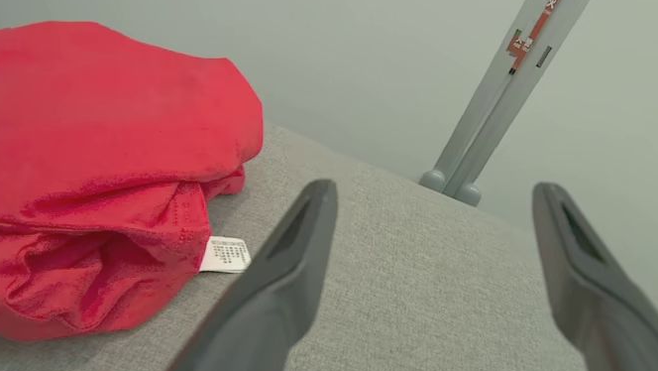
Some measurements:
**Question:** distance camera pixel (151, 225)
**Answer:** 24.3 centimeters

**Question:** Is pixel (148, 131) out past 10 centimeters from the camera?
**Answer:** Yep

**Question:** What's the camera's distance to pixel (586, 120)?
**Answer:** 69.6 centimeters

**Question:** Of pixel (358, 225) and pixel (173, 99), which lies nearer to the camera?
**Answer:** Pixel (173, 99)

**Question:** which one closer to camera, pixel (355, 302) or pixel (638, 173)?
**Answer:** Pixel (355, 302)

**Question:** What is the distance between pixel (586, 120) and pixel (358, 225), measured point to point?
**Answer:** 51.5 centimeters

